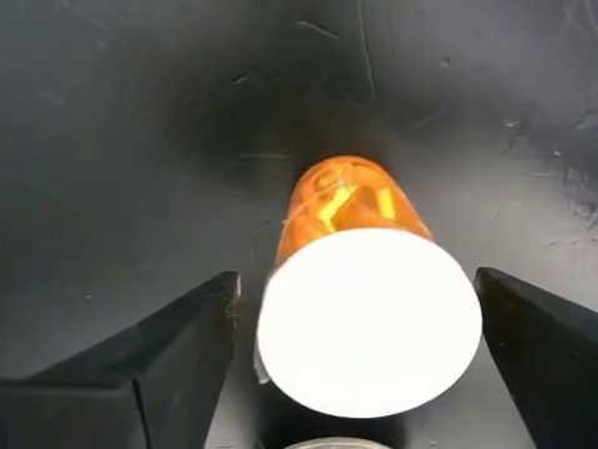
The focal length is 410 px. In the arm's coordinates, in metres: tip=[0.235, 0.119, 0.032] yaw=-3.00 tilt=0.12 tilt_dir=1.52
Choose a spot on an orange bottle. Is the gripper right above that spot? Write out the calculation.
Orange bottle: pixel (355, 287)
Spot straight below the gripper: (366, 291)
Error right in the picture ≈ -0.004 m
Error up in the picture ≈ 0.017 m
Picture right, in the arm's axes = (cos(yaw), sin(yaw)) = (cos(-3.00), sin(-3.00)) = (-0.990, -0.141)
Picture up, in the arm's axes = (-sin(yaw), cos(yaw)) = (0.141, -0.990)
Move = error right · picture right + error up · picture up = -0.004 · (-0.990, -0.141) + 0.017 · (0.141, -0.990) = (0.006, -0.016) m
Goal = tip + move = (0.235, 0.119) + (0.006, -0.016) = (0.241, 0.103) m
Length of the move = √(0.006² + (-0.016)²) = 0.017 m
Lined up (within 0.02 m)? 0.017 < 0.02, so yes
